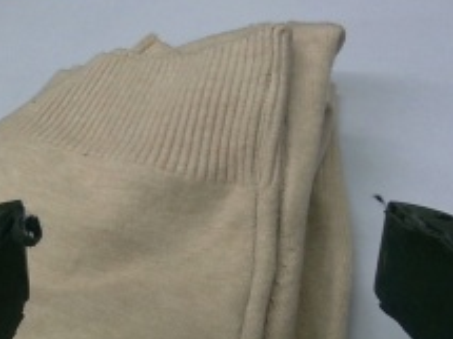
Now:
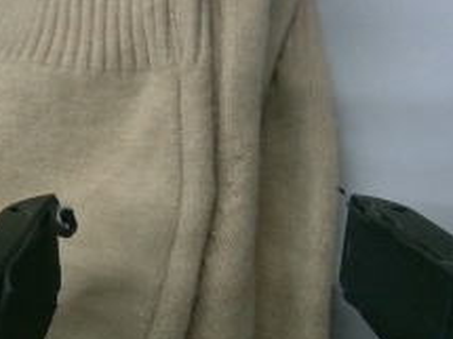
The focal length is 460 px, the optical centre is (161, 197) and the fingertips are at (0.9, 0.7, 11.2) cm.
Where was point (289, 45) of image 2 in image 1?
[321, 173]
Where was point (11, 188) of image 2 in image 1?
[126, 249]
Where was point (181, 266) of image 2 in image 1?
[255, 316]
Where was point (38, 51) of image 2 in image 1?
[160, 159]
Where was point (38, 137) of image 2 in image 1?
[152, 217]
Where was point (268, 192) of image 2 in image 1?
[304, 274]
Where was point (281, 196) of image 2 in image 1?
[309, 278]
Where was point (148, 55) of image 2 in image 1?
[236, 174]
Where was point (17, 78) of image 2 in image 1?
[144, 176]
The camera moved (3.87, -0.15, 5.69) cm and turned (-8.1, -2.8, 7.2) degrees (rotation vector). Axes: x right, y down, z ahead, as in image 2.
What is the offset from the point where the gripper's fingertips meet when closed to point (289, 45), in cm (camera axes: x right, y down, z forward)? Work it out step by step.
In image 1: (321, 173)
Lens distortion: small
Corrected for the turn = (321, 173) rotated by (8.1, 2.8, -7.2) degrees = (342, 84)
Parallax in x = 342 - 289 = 53 px
Pixels from centre = 342 - 161 = 181 px
Depth = (focal length * move right - pixels from centre * move ahead) / parallax = (460 * 3.87 - 181 * 5.69) / 53 = (1780.2 - 1029.89) / 53 = 750.31 / 53 = 14.2 cm
Right of the camera = (x - centre x) * depth / focal length = (289 - 161) * 14.2 / 460 = 4.0 cm
Down from the camera = (y - centre y) * depth / focal length = (45 - 197) * 14.2 / 460 = -4.7 cm
Offset = (right, down, depth) - fingertips = (4.0, -4.7, 14.2) - (0.9, 0.7, 11.2) = (3.1, -5.4, 3.0) cm
Between the fingers? no
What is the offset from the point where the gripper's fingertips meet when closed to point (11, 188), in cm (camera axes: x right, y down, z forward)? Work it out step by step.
In image 1: (126, 249)
Lens distortion: small
Corrected for the turn = (126, 249) rotated by (8.1, 2.8, -7.2) degrees = (151, 186)
Parallax in x = 151 - 11 = 140 px
Pixels from centre = 151 - 161 = -10 px
Depth = (focal length * move right - pixels from centre * move ahead) / parallax = (460 * 3.87 - (-10) * 5.69) / 140 = (1780.2 - (-56.9)) / 140 = 1837.1 / 140 = 13.1 cm
Right of the camera = (x - centre x) * depth / focal length = (11 - 161) * 13.1 / 460 = -4.3 cm
Down from the camera = (y - centre y) * depth / focal length = (188 - 197) * 13.1 / 460 = -0.3 cm
Offset = (right, down, depth) - fingertips = (-4.3, -0.3, 13.1) - (0.9, 0.7, 11.2) = (-5.2, -1.0, 1.9) cm
Between the fingers? no
